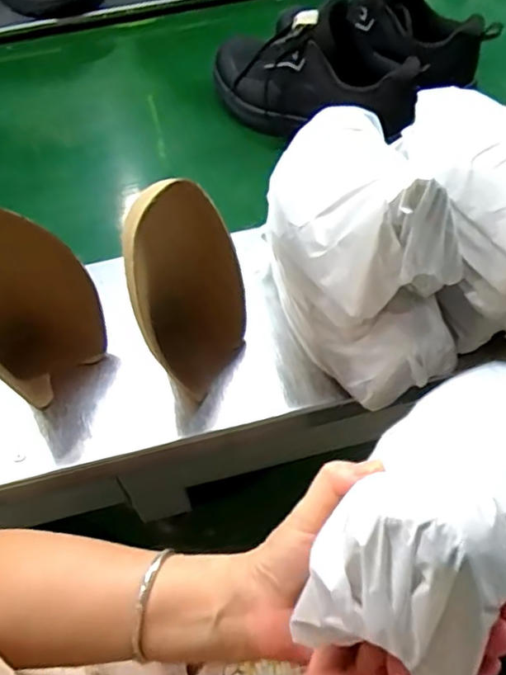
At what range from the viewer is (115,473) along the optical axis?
20.54 inches

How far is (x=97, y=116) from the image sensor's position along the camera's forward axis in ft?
2.665

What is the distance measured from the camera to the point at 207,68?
87.3 centimetres

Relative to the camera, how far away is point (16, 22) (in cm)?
90.1

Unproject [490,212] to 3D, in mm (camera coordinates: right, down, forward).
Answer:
(172, -91, 424)

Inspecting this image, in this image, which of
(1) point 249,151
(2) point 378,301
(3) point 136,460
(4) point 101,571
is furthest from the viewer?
(1) point 249,151

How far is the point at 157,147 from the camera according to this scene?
0.767 meters

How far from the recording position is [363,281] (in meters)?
0.396

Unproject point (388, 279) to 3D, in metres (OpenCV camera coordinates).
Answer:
(0.089, -0.038, 0.385)

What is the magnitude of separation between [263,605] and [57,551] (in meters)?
0.141

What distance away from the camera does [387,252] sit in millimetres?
374

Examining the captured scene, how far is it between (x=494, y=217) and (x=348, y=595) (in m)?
0.296

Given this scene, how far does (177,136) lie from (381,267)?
49.2 centimetres

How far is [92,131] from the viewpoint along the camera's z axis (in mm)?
797

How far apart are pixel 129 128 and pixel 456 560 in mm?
712

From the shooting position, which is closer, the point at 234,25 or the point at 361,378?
the point at 361,378

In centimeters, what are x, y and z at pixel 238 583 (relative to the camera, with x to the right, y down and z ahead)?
(-0.8, 13.8, 33.1)

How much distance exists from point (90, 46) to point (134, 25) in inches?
3.27

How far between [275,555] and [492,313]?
0.262 metres

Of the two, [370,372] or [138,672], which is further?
[138,672]

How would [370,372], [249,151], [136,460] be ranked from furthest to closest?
[249,151], [136,460], [370,372]

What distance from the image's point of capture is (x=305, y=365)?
0.558 metres

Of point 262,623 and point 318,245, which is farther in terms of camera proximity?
point 318,245
